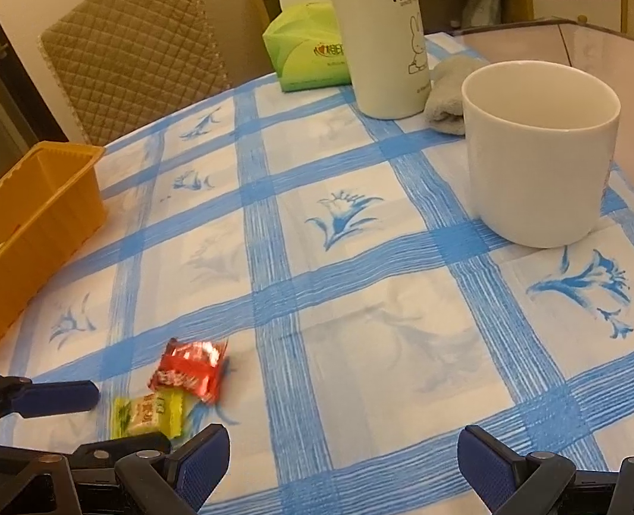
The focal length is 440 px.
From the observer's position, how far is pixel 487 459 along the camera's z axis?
3.95 inches

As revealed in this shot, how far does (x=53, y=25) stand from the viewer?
0.871m

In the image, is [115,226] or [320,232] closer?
[320,232]

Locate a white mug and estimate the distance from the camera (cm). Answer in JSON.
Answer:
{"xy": [542, 152], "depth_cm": 18.0}

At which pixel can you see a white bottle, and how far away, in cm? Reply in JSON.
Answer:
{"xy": [381, 33], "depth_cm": 31.3}

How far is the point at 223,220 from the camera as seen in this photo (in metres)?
0.328

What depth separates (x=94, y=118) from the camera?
1.045 m

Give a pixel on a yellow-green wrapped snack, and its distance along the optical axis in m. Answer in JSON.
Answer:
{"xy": [146, 414], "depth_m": 0.212}

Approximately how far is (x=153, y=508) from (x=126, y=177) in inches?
17.18

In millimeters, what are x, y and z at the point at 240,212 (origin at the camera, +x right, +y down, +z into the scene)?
(-57, -34, 328)

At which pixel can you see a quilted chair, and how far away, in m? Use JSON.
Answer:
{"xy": [131, 51], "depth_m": 0.972}

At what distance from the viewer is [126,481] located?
0.242 ft

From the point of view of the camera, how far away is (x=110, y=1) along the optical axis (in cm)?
88.6

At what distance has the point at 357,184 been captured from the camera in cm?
31.4

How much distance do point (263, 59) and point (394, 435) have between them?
4.198 ft

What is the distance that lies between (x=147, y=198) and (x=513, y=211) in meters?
0.316

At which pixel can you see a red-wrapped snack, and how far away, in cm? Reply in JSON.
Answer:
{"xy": [194, 369], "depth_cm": 22.2}

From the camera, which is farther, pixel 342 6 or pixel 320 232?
pixel 342 6

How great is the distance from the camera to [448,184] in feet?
0.943

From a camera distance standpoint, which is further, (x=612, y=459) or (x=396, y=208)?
(x=396, y=208)

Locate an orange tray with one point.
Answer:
(18, 229)

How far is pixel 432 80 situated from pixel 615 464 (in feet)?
1.051

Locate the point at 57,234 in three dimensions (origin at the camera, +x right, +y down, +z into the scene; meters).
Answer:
(-0.227, -0.028, 0.344)
